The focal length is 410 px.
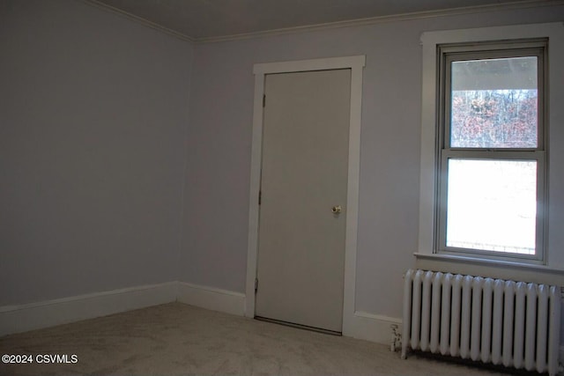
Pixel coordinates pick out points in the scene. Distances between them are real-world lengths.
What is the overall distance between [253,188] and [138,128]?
1.11 m

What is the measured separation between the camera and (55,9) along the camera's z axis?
291 centimetres

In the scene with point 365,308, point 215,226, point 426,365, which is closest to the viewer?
point 426,365

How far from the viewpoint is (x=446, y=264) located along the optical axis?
9.30ft

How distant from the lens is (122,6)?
126 inches

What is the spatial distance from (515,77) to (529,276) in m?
1.34

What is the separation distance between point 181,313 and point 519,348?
8.13 ft

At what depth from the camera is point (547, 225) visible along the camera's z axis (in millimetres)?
2627

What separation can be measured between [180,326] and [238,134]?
1.67 m

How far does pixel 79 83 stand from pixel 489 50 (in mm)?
2986

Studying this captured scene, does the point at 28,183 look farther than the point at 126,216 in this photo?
No

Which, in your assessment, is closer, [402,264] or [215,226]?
[402,264]

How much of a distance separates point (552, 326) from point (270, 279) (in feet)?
6.48

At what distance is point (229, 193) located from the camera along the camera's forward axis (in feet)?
12.1

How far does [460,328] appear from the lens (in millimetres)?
2668

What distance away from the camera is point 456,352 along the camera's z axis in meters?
2.62

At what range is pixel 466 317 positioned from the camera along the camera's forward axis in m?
2.60

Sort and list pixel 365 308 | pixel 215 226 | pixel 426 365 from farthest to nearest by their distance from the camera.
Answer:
1. pixel 215 226
2. pixel 365 308
3. pixel 426 365

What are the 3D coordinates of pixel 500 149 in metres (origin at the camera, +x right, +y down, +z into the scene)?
(1.50, -0.27, 2.81)

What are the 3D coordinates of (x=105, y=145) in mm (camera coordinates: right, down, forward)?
(-1408, -337, 3275)

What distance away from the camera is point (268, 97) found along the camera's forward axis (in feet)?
11.6

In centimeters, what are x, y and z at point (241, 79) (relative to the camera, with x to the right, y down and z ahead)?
(-36, -97, 368)
